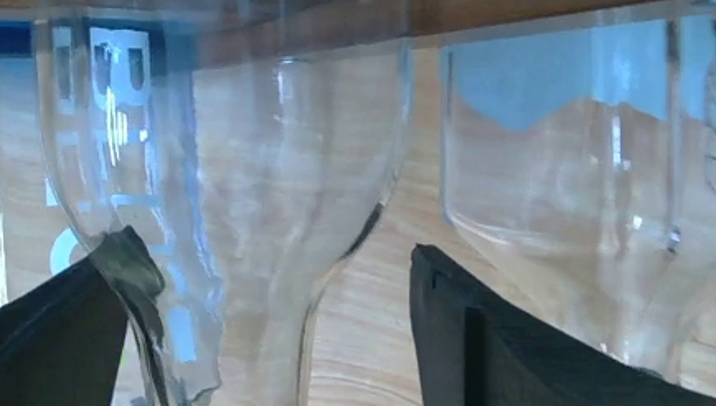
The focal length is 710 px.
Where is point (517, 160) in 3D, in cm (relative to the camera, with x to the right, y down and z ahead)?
(3.5, -1.0, 16.1)

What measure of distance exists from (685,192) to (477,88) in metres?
0.048

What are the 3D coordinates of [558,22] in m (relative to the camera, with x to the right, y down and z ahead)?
(0.028, -0.025, 0.100)

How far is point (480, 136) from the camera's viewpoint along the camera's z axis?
16.7 centimetres

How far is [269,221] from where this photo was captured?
10.7cm

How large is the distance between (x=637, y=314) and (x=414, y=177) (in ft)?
0.371

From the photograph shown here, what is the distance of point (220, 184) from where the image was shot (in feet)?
0.336

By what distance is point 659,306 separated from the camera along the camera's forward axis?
0.154m

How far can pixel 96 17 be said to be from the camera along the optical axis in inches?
3.72

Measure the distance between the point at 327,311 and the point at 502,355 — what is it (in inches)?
7.32

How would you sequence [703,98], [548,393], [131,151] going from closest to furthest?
[548,393]
[131,151]
[703,98]

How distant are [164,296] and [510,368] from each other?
0.171 ft

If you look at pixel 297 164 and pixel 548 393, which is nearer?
pixel 548 393

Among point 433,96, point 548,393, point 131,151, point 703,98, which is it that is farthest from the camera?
point 433,96

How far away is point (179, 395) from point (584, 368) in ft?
0.207

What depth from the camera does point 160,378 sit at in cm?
11.4

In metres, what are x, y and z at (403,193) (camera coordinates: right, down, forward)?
(0.016, -0.004, 0.259)

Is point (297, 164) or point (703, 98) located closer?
point (297, 164)

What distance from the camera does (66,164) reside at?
0.342 feet

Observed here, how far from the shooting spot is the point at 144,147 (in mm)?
99

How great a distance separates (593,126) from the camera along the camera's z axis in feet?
0.486

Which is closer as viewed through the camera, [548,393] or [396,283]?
[548,393]

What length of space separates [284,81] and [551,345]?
5.0 cm
